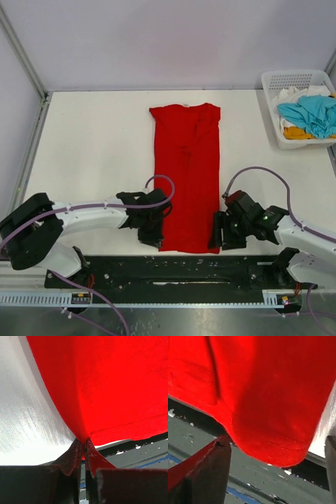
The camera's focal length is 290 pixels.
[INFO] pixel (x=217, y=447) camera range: 126 millimetres
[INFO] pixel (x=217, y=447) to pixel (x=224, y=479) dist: 22 millimetres
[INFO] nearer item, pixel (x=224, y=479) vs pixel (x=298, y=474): Pixel (x=224, y=479)
